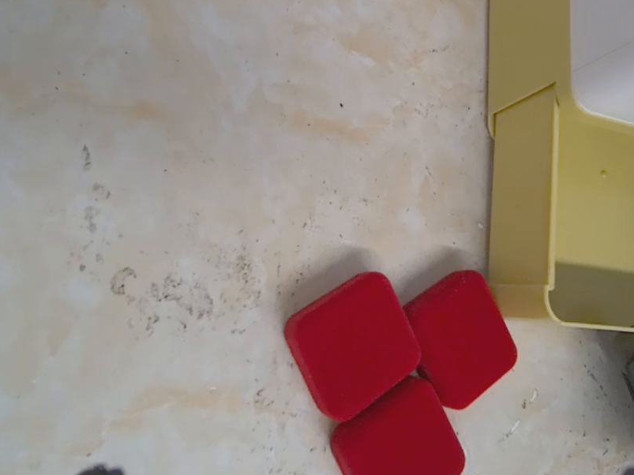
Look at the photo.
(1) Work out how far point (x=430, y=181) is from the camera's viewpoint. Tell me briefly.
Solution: About 12.4 inches.
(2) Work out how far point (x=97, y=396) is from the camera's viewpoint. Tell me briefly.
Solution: About 9.9 inches.
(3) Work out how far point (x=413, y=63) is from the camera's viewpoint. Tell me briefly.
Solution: About 12.4 inches.
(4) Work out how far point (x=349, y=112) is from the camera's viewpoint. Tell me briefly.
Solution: About 11.8 inches.
